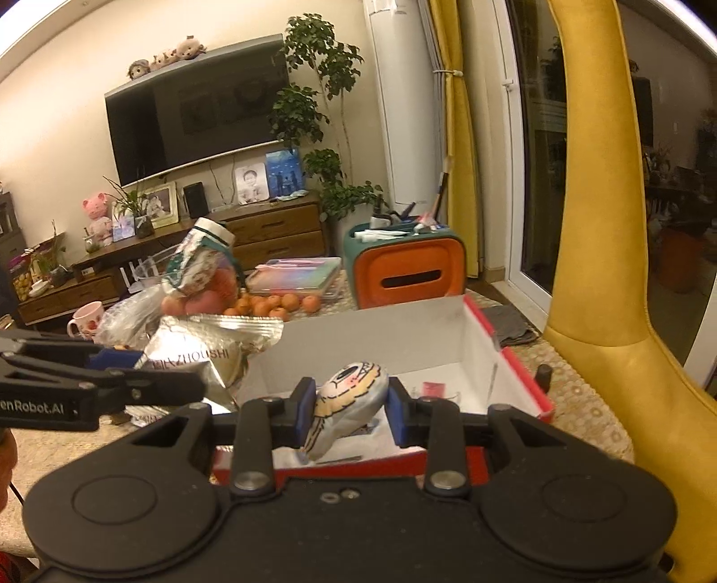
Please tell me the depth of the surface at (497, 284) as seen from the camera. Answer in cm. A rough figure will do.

That's 163 cm.

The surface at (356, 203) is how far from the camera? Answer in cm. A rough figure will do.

I'd estimate 170 cm.

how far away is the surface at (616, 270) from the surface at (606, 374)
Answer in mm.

Around 152 mm.

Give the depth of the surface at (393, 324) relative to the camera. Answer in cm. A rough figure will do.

Roughly 41 cm from the viewpoint.

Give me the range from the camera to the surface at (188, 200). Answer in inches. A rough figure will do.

Maybe 71 in.

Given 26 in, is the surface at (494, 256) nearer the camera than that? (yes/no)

No.

